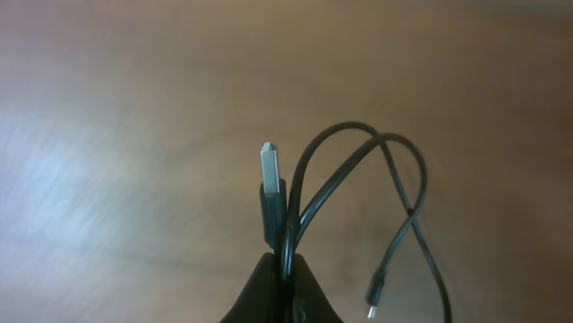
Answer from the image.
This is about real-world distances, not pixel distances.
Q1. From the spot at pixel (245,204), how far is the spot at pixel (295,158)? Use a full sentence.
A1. Going straight from the spot at pixel (245,204) to the spot at pixel (295,158) covers 46 mm.

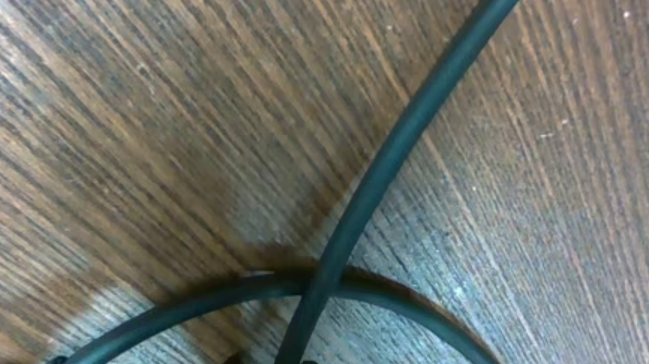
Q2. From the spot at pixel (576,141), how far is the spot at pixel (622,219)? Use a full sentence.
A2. Going straight from the spot at pixel (576,141) to the spot at pixel (622,219) covers 25 mm.

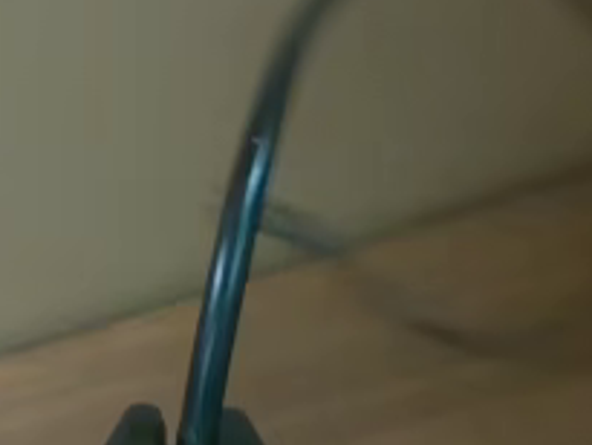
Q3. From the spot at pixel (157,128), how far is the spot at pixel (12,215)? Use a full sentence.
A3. Going straight from the spot at pixel (157,128) to the spot at pixel (12,215) covers 99 mm.

